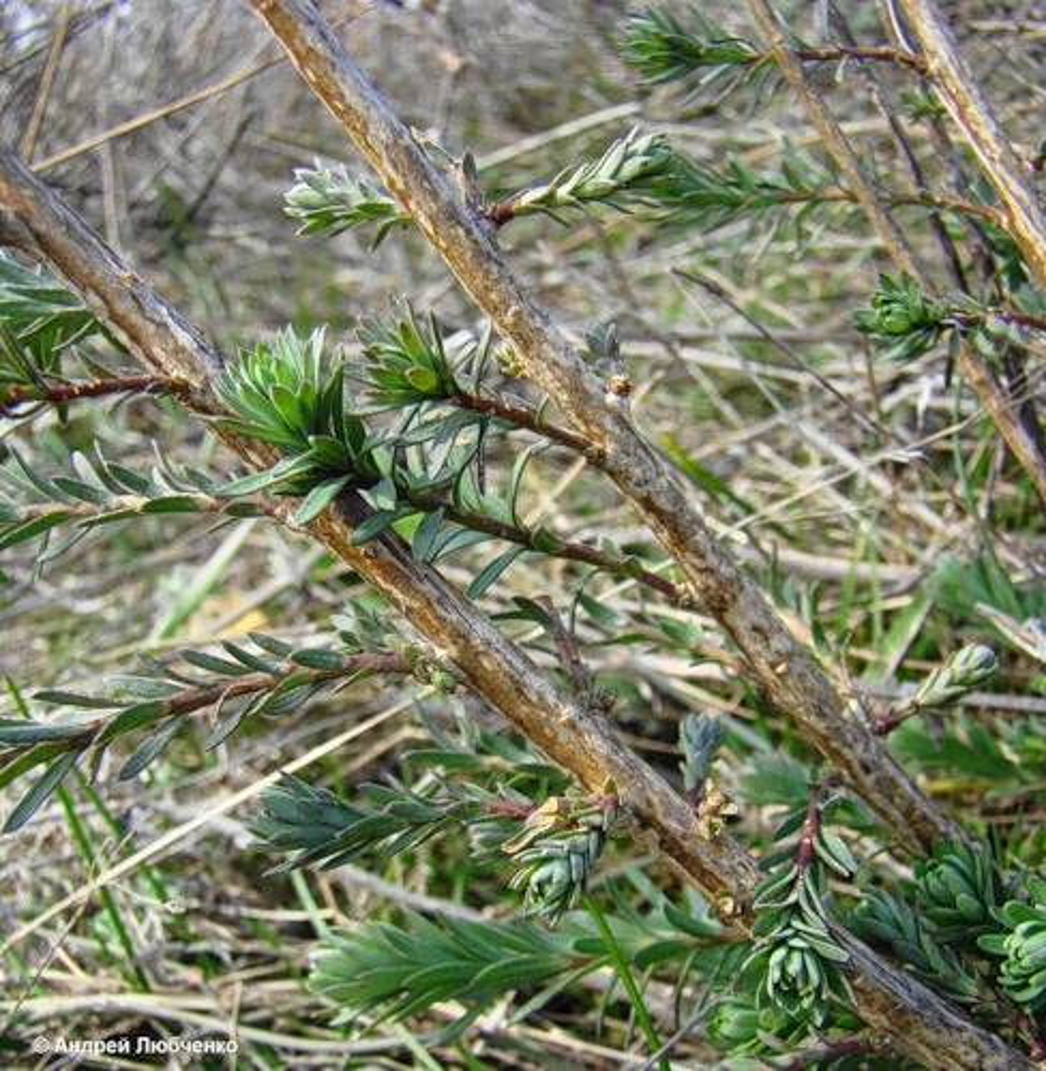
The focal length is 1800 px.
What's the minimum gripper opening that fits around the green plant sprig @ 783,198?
0.013 meters

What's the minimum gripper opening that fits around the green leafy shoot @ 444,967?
0.019 meters

